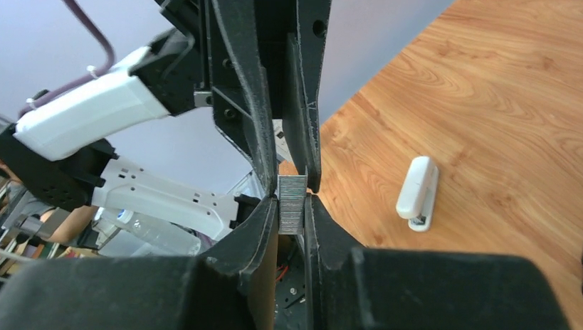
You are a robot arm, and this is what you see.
Question: If I drew a straight line from point (x=453, y=94) to point (x=565, y=131), how long would it be?
(1) 27.6 centimeters
(2) 17.6 centimeters
Answer: 2

Question: Is point (x=579, y=140) more than 10 centimeters from where the picture was taken?
(1) No
(2) Yes
Answer: 2

Question: Find the depth of point (x=375, y=92).
(1) 66.7 centimeters
(2) 116.6 centimeters
(3) 38.1 centimeters
Answer: 1

Question: Need depth of point (x=557, y=30) from the camera.
(1) 165.4 centimeters
(2) 45.5 centimeters
(3) 86.7 centimeters
Answer: 2

Question: Point (x=31, y=188) is how far from the camera?
(1) 111.8 centimeters
(2) 36.4 centimeters
(3) 195.8 centimeters
(4) 63.8 centimeters
Answer: 2

Question: Camera distance of point (x=62, y=15)?
(1) 54.0 centimeters
(2) 84.2 centimeters
Answer: 1

